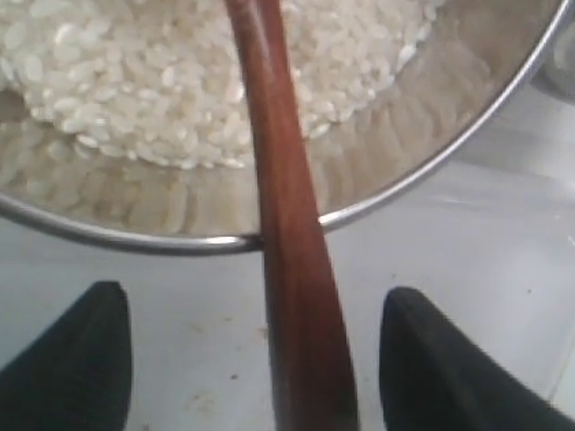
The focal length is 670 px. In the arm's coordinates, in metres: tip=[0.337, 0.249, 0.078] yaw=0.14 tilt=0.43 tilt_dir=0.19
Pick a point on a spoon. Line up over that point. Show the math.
Spoon: at (281, 227)
Where the gripper would land: (257, 360)
Error right in the picture ≈ 0.000 m
Error up in the picture ≈ 0.028 m
Picture right, in the arm's axes = (cos(yaw), sin(yaw)) = (cos(0.14), sin(0.14)) = (0.990, 0.140)
Picture up, in the arm's axes = (-sin(yaw), cos(yaw)) = (-0.140, 0.990)
Move = error right × picture right + error up × picture up = 0.000 × (0.990, 0.140) + 0.028 × (-0.140, 0.990) = (-0.004, 0.028) m
Goal = tip + move = (0.337, 0.249) + (-0.004, 0.028) = (0.333, 0.277) m
Distance to move = √((-0.004)² + 0.028²) = 0.028 m
Lined up before the move (within 0.02 m)? 0.028 ≥ 0.02, so no
